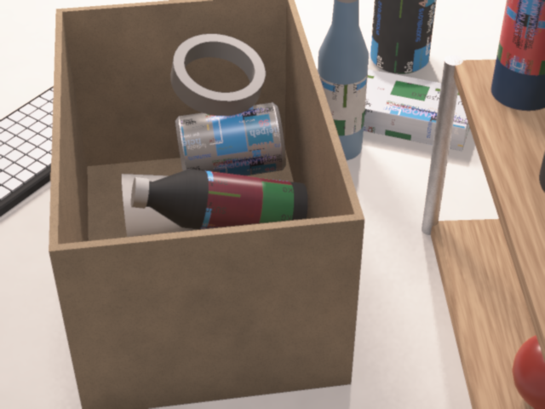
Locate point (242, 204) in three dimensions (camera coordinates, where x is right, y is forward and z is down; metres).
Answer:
(-0.030, 0.983, 0.000)

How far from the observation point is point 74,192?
100.4 centimetres

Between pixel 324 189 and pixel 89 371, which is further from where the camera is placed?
pixel 324 189

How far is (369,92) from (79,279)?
0.575 metres

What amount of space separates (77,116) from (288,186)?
28.3 cm

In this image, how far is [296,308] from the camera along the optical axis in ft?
2.911

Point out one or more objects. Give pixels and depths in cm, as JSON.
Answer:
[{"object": "can", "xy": [232, 141], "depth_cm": 103.5}]

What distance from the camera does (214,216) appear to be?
98.0cm

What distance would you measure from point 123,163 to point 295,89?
0.837ft

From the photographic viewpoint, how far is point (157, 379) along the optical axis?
0.925 metres

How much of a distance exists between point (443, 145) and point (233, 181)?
22.8 centimetres

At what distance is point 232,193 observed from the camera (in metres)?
0.982

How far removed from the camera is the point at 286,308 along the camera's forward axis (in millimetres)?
885

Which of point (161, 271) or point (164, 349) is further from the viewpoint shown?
point (164, 349)

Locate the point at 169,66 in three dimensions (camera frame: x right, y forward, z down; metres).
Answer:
(-0.118, 1.141, -0.158)

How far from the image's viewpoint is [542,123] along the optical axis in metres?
0.907

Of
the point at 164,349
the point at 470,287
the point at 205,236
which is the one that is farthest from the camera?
the point at 470,287

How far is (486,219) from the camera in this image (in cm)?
113.1
